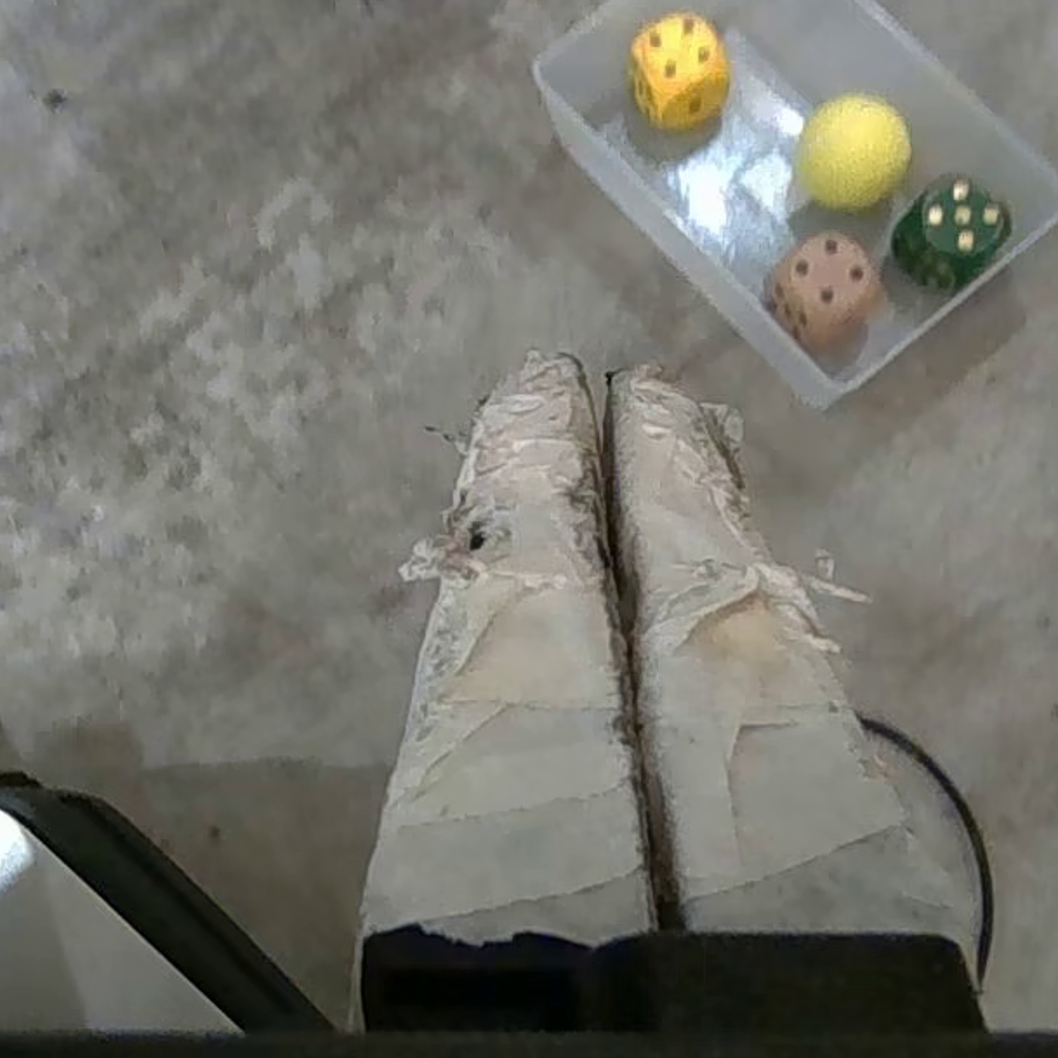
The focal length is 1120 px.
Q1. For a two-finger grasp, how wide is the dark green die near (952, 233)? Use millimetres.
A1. 56mm.

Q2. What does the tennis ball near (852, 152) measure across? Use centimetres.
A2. 6.4cm.

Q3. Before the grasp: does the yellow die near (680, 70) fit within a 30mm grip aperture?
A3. No.

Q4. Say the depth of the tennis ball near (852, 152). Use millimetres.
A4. 642mm.

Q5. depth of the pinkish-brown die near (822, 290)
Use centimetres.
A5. 63.1cm.

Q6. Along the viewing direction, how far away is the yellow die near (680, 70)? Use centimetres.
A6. 66.9cm.

